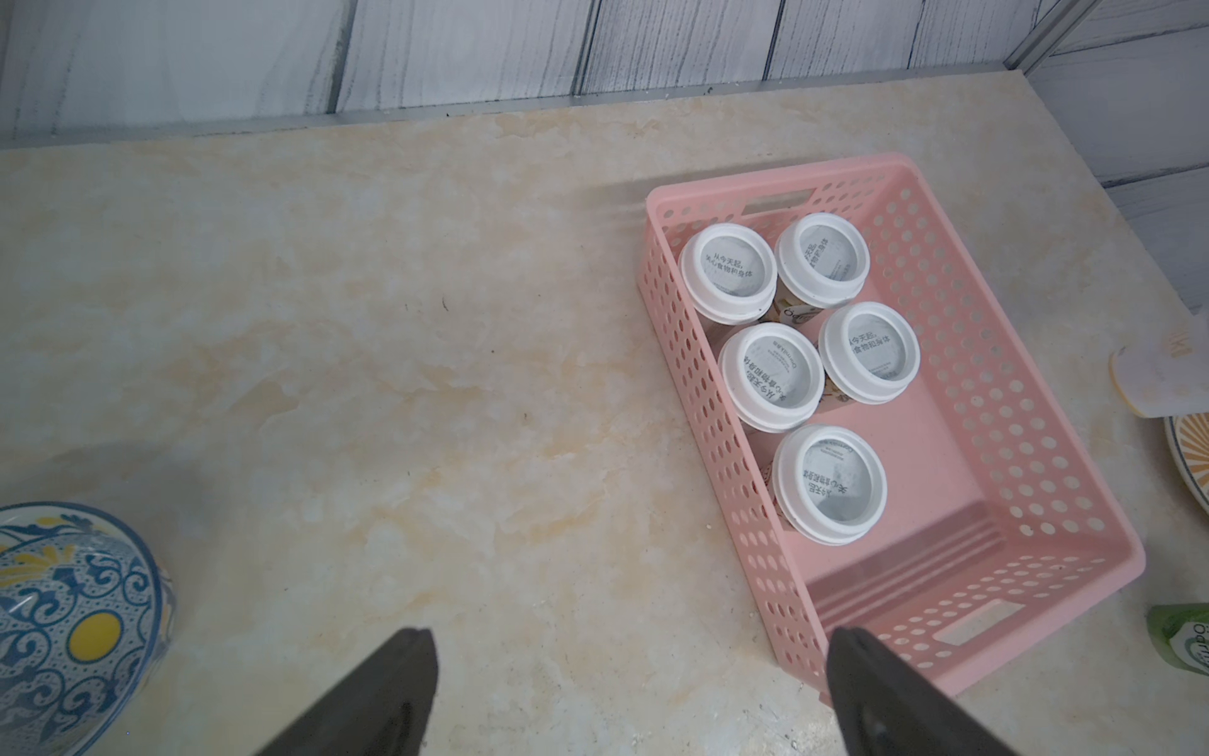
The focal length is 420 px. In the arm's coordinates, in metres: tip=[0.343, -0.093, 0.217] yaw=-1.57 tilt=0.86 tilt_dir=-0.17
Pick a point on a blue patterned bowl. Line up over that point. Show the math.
Blue patterned bowl: at (119, 634)
Going straight down, the gripper lands at: (559, 593)
Gap right in the image: about -0.237 m
Gap up in the image: about -0.015 m
Image right, in the arm's axes = (cos(yaw), sin(yaw)) = (cos(-1.57), sin(-1.57)) = (0.001, -1.000)
Image up, in the arm's axes = (-sin(yaw), cos(yaw)) = (1.000, 0.001)
Move = gap right * image right + gap up * image up = -0.237 * (0.001, -1.000) + (-0.015) * (1.000, 0.001) = (-0.015, 0.237) m
New position = tip + move = (0.343, -0.093) + (-0.015, 0.237) = (0.328, 0.144) m
Length of the move = sqrt((-0.015)^2 + 0.237^2) = 0.237 m
Lined up before the move (within 0.02 m)? 0.237 >= 0.02, so no
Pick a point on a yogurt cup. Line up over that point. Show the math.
Yogurt cup: at (866, 337)
Going straight down, the gripper lands at: (559, 593)
Gap right in the image: about 0.203 m
Gap up in the image: about 0.155 m
Image right, in the arm's axes = (cos(yaw), sin(yaw)) = (cos(-1.57), sin(-1.57)) = (0.001, -1.000)
Image up, in the arm's axes = (-sin(yaw), cos(yaw)) = (1.000, 0.001)
Move = gap right * image right + gap up * image up = 0.203 * (0.001, -1.000) + 0.155 * (1.000, 0.001) = (0.155, -0.203) m
New position = tip + move = (0.343, -0.093) + (0.155, -0.203) = (0.498, -0.296) m
Length of the move = sqrt(0.155^2 + (-0.203)^2) = 0.255 m
Lined up before the move (within 0.02 m)? 0.255 >= 0.02, so no
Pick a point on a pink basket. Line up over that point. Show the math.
Pink basket: at (1001, 544)
Going straight down, the gripper lands at: (559, 593)
Gap right in the image: about 0.359 m
Gap up in the image: about 0.030 m
Image right, in the arm's axes = (cos(yaw), sin(yaw)) = (cos(-1.57), sin(-1.57)) = (0.001, -1.000)
Image up, in the arm's axes = (-sin(yaw), cos(yaw)) = (1.000, 0.001)
Move = gap right * image right + gap up * image up = 0.359 * (0.001, -1.000) + 0.030 * (1.000, 0.001) = (0.030, -0.359) m
New position = tip + move = (0.343, -0.093) + (0.030, -0.359) = (0.373, -0.452) m
Length of the move = sqrt(0.030^2 + (-0.359)^2) = 0.360 m
Lined up before the move (within 0.02 m)? 0.360 >= 0.02, so no
